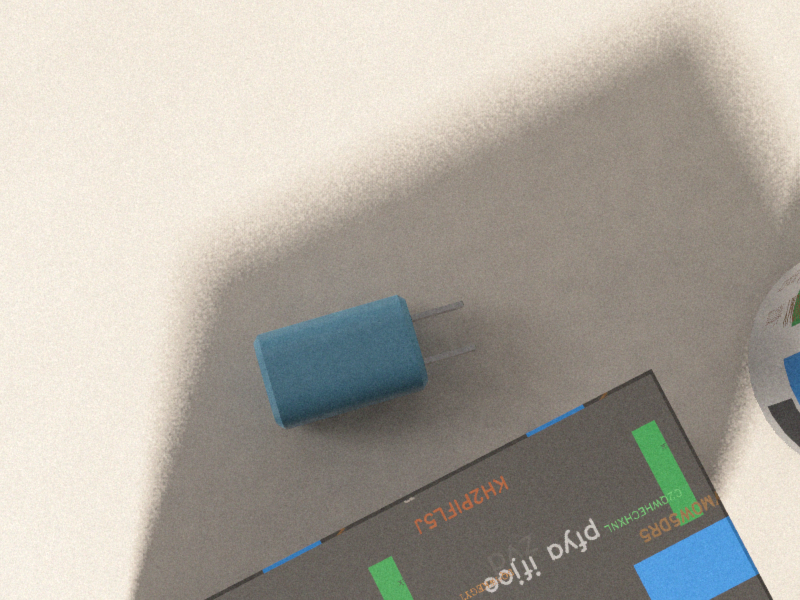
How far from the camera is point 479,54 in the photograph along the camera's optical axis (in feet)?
2.13

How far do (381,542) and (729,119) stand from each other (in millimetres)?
265

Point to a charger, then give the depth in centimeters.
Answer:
(345, 360), 61.2 centimeters

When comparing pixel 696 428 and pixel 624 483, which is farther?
pixel 696 428

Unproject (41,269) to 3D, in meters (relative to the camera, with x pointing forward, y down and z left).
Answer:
(0.642, -0.009, 0.103)

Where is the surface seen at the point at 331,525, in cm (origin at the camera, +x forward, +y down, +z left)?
(63.4, 6.4, 2.0)

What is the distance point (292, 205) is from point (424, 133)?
0.143ft

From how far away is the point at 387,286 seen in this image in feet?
2.10

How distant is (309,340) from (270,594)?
0.20 meters

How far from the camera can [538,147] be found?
0.65 metres

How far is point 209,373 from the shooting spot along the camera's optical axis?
0.64m

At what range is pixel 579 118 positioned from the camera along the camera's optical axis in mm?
647

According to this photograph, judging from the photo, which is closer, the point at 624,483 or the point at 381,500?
the point at 624,483

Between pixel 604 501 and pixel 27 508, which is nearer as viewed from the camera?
pixel 604 501

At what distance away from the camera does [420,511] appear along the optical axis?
0.42 meters

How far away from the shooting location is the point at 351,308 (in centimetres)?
61.9

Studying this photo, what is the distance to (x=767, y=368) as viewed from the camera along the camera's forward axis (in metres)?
0.60
